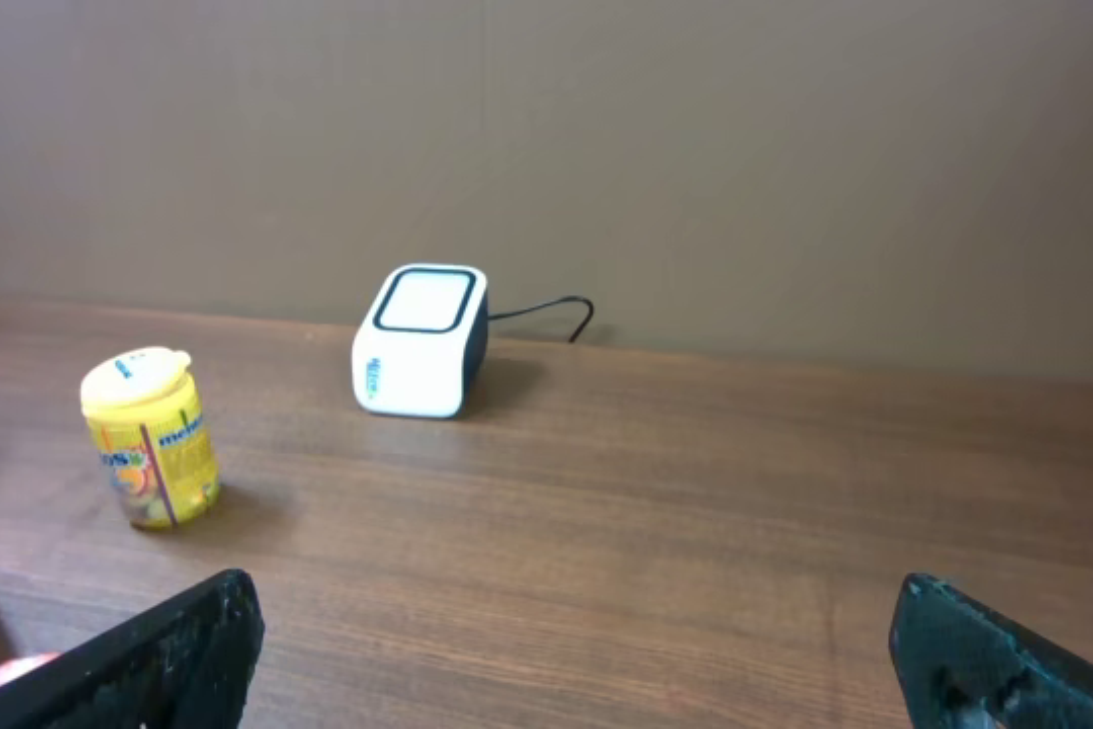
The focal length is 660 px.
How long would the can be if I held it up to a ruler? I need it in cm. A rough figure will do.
Roughly 11 cm.
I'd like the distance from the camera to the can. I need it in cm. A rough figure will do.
Roughly 36 cm.
